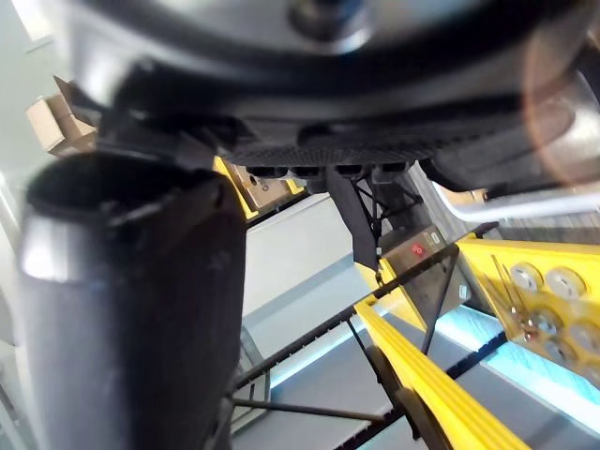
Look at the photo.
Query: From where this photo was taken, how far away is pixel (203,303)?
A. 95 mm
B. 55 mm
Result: B. 55 mm
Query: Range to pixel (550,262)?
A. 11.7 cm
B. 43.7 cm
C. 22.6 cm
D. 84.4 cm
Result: D. 84.4 cm
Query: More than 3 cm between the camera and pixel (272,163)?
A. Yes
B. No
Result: A. Yes
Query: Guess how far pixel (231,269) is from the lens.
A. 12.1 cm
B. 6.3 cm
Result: B. 6.3 cm
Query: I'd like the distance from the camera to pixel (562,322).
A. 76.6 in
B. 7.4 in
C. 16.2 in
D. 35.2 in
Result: D. 35.2 in
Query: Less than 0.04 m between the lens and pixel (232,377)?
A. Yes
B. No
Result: B. No
